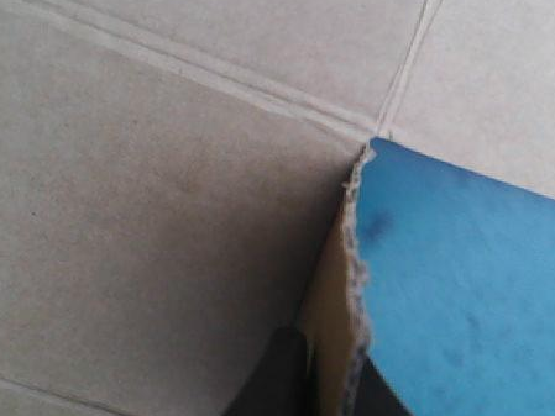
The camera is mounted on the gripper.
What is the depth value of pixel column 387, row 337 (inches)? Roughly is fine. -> 7 in
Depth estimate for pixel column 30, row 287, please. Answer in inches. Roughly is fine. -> 7 in
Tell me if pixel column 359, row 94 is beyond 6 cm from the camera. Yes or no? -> Yes
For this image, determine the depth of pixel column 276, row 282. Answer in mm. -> 173 mm
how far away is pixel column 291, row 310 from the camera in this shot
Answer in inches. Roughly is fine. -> 7 in
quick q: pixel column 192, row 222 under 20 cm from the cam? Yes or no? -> Yes
